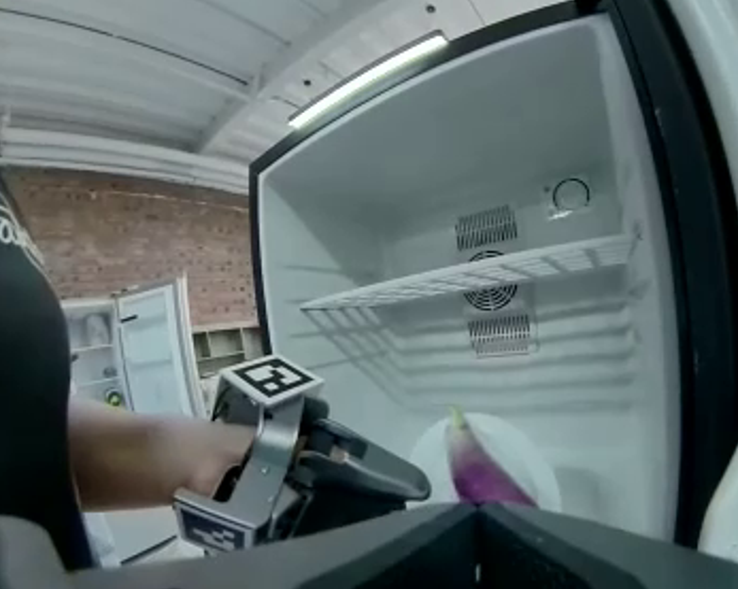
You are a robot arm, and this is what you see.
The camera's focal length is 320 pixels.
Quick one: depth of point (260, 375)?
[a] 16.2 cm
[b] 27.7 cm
[b]
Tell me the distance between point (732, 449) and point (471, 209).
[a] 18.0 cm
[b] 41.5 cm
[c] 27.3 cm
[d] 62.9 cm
[b]
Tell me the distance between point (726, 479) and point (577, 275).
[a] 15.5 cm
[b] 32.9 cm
[b]
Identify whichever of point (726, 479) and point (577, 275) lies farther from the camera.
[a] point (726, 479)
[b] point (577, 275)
[b]
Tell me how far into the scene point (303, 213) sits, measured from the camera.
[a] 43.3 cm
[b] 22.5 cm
[a]
